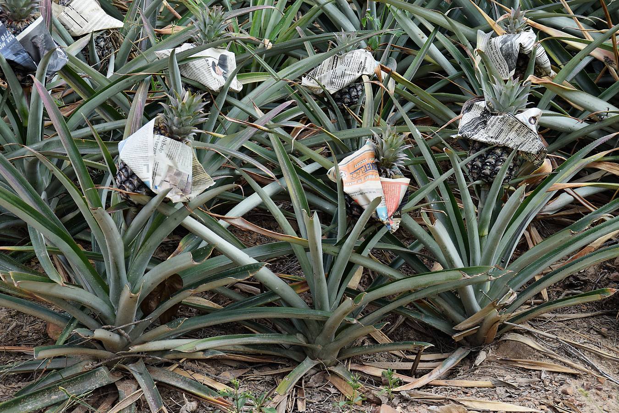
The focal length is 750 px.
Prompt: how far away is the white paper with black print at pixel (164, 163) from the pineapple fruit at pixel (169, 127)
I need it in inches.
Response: 3.7 in or so.

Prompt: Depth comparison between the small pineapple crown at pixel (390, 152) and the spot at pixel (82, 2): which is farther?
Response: Farther: the spot at pixel (82, 2)

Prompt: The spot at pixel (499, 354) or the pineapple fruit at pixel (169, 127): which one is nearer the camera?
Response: The pineapple fruit at pixel (169, 127) is closest.

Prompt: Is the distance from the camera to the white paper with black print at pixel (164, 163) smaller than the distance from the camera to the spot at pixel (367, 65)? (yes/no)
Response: yes

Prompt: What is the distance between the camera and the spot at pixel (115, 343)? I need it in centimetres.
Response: Its depth is about 171.9 cm.

